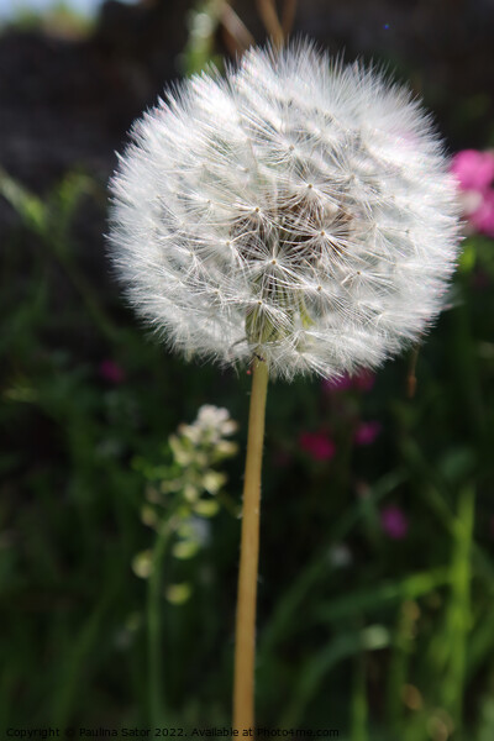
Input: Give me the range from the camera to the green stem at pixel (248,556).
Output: 13.2 cm
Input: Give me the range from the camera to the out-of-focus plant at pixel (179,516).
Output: 16.7 cm
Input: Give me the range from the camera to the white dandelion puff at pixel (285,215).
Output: 13.7 cm
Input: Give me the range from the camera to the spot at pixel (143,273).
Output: 13.9 cm
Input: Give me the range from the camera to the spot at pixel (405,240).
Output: 14.2 cm
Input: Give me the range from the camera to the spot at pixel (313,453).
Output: 21.4 cm
